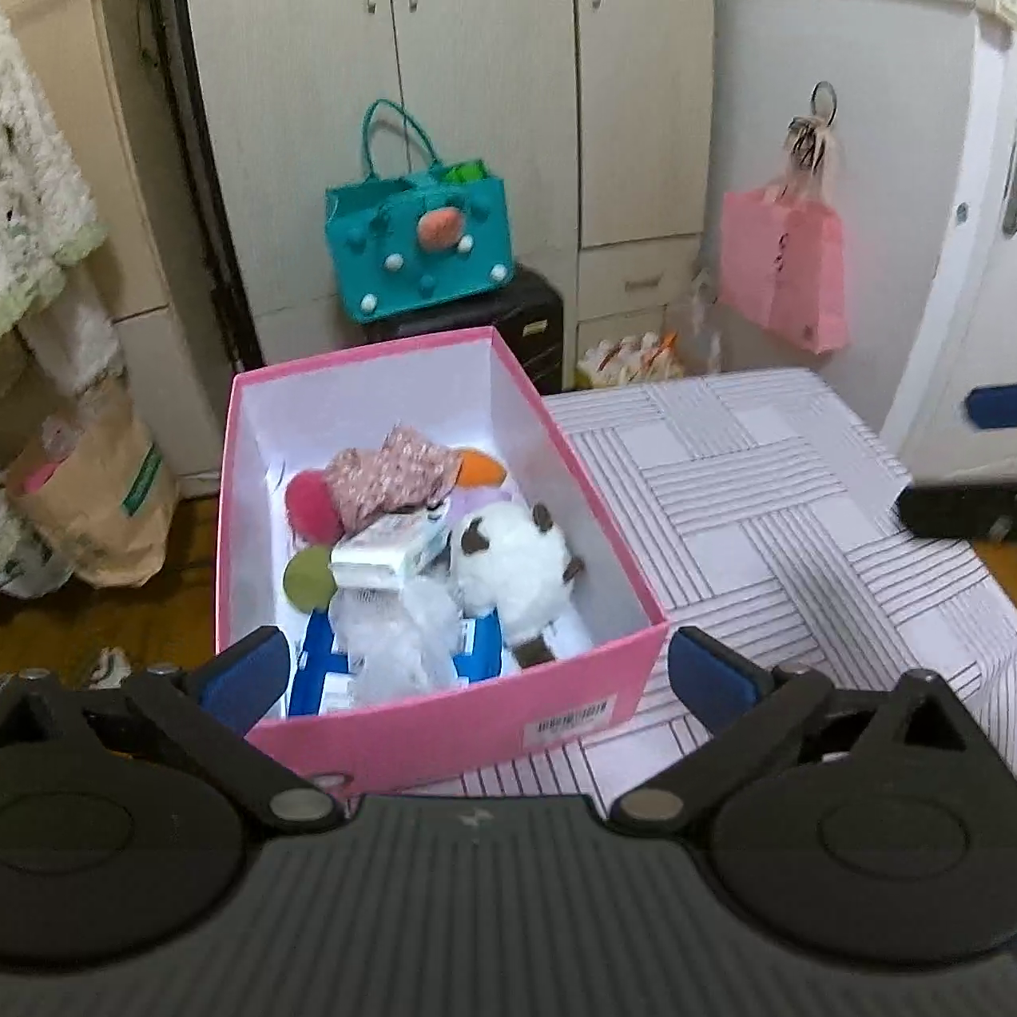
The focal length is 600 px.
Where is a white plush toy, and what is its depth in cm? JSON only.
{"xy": [510, 560], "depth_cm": 34.0}
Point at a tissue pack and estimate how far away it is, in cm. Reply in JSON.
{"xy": [387, 552], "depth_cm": 31.3}
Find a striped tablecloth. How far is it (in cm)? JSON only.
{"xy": [746, 512], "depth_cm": 44.5}
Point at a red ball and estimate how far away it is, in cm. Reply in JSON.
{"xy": [311, 504], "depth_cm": 42.3}
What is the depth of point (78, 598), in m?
1.21
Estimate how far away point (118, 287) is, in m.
1.02
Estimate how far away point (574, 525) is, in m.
0.36
